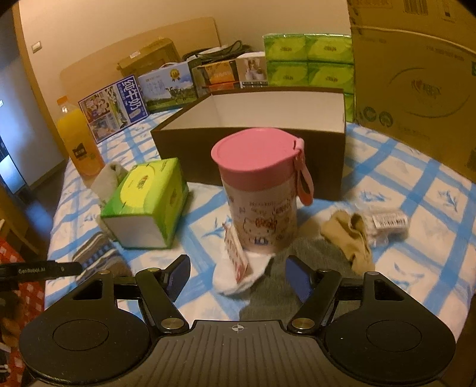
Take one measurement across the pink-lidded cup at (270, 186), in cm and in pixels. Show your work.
Real size ~ 9.6 cm
Endpoints: (228, 201), (309, 174)
Size in pixels = sqrt((309 - 228)**2 + (201 - 174)**2) = 85 px
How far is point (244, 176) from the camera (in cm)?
20.8
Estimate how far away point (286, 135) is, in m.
0.235
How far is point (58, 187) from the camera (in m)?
1.940
